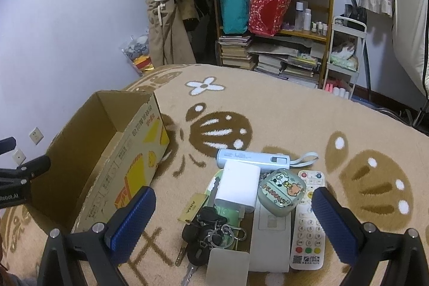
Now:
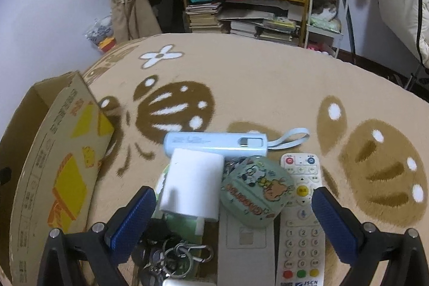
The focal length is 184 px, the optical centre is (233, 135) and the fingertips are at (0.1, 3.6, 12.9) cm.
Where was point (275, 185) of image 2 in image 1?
[294, 186]
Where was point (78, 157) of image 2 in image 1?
[145, 158]
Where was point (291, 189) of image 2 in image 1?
[304, 191]
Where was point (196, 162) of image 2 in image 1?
[242, 170]
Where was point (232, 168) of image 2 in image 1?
[265, 177]
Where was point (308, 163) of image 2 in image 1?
[317, 177]
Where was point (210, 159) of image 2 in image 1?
[251, 169]
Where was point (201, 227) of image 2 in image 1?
[243, 212]
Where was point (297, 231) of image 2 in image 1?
[306, 221]
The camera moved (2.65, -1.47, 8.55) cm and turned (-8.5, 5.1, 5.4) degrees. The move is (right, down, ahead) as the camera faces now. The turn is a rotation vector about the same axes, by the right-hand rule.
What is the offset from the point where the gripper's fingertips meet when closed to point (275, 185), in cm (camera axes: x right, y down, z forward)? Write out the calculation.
In image 1: (294, 186)
Lens distortion: too large to triangulate
Depth ≈ 14.1 cm
Right of the camera ≈ 3.4 cm
Down from the camera ≈ 4.0 cm
Offset = (right, down, depth) - fingertips = (3.4, 4.0, 14.1) - (0.1, 3.6, 12.9) = (3.3, 0.4, 1.2) cm
Between the fingers? maybe
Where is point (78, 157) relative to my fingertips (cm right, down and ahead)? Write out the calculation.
In image 1: (145, 158)
Lens distortion: too large to triangulate
Depth ≈ 15.4 cm
Right of the camera ≈ -17.7 cm
Down from the camera ≈ 2.6 cm
Offset = (right, down, depth) - fingertips = (-17.7, 2.6, 15.4) - (0.1, 3.6, 12.9) = (-17.8, -1.0, 2.5) cm
Between the fingers? no
